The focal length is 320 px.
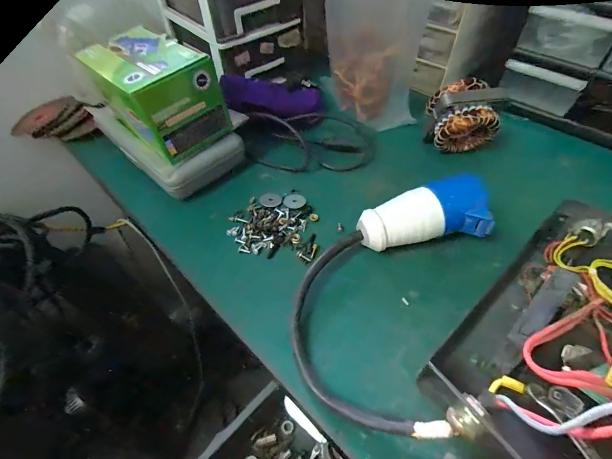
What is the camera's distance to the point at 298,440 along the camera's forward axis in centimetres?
42.5

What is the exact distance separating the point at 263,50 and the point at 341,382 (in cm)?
55.1

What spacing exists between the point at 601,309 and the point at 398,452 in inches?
7.71

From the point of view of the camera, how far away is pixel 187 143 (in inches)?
16.23

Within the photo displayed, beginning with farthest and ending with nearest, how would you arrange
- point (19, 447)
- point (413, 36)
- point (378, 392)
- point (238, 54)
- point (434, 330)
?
point (238, 54)
point (413, 36)
point (19, 447)
point (434, 330)
point (378, 392)

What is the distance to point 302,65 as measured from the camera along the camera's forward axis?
25.03 inches

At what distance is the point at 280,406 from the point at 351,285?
218 mm

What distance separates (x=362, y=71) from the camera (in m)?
0.51

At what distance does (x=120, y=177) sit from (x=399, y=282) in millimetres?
488

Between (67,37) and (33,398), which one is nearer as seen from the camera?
(33,398)

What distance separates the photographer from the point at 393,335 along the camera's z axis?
0.33m

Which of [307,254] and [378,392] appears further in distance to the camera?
[307,254]

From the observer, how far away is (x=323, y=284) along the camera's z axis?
1.121ft

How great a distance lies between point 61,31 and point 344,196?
1.750 feet

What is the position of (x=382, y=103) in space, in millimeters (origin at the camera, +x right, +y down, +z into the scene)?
(125, -207, 528)

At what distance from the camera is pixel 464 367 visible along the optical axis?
0.29m

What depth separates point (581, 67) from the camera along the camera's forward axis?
46.2 cm

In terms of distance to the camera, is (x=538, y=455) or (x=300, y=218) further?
(x=300, y=218)

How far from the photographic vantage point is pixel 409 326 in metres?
0.33

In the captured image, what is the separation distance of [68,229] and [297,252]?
534 millimetres

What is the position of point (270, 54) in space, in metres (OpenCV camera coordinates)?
(-0.065, -0.322, 0.592)

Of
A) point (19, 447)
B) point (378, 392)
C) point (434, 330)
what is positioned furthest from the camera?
point (19, 447)

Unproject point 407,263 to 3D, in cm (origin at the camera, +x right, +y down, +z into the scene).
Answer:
(11.5, 3.8, 36.7)
